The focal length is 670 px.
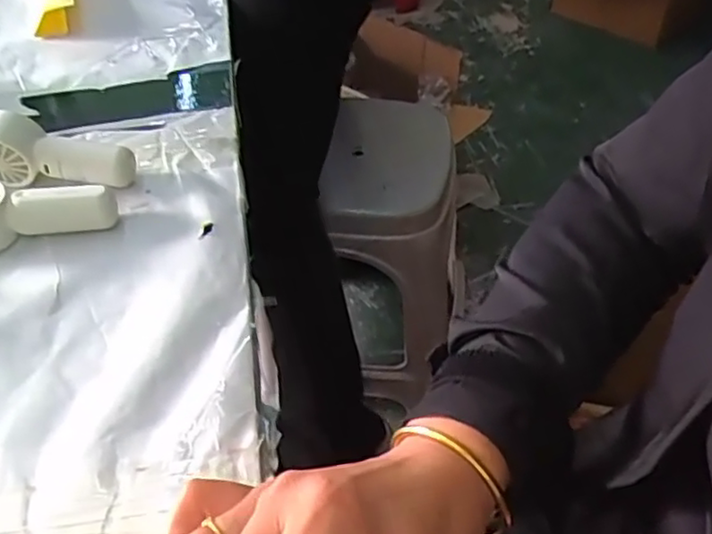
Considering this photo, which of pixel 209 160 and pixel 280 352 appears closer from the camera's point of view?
pixel 209 160

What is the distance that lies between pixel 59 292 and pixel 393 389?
0.747 meters

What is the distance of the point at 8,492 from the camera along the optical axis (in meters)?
0.331

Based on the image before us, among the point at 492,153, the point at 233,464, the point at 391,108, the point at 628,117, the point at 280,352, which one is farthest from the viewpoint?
the point at 628,117

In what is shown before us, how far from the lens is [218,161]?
0.517 metres

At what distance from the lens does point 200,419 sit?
14.10 inches

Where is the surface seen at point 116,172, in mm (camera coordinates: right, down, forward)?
(-175, -69, 491)

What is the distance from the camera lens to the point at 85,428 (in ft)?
1.164

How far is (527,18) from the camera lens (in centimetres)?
216.0

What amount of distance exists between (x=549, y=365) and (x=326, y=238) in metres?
0.612

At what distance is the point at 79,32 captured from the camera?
67.1 centimetres

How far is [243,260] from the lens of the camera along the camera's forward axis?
43.7cm

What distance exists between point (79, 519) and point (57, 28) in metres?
0.513

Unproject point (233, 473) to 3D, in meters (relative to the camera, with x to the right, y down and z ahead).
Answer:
(-0.062, 0.105, 0.340)

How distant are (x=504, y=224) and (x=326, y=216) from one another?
74.8cm

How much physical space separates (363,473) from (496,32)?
2057 mm

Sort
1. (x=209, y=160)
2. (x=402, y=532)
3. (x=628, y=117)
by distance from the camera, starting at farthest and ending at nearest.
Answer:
(x=628, y=117)
(x=209, y=160)
(x=402, y=532)

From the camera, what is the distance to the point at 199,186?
492 mm

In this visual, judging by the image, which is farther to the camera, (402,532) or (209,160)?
(209,160)

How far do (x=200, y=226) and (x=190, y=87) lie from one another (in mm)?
203

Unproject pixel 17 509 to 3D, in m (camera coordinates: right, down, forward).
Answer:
(-0.163, 0.117, 0.324)

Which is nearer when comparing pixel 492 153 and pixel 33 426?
pixel 33 426

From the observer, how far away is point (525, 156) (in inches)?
69.95
